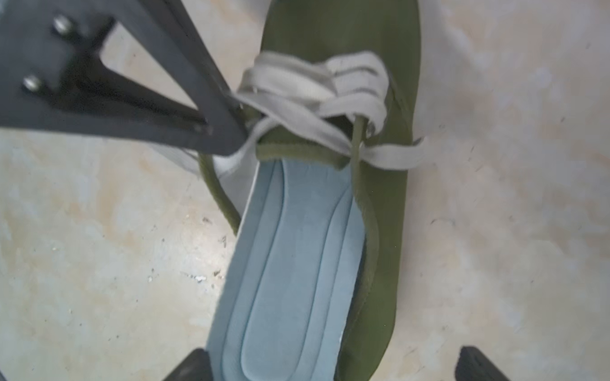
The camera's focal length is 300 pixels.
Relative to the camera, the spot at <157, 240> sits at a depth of 25.5 cm.
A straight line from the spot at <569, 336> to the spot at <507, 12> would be 20.2 cm long.
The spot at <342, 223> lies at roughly 14.7 cm from the camera.
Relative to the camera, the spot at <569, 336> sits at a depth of 18.3 cm.
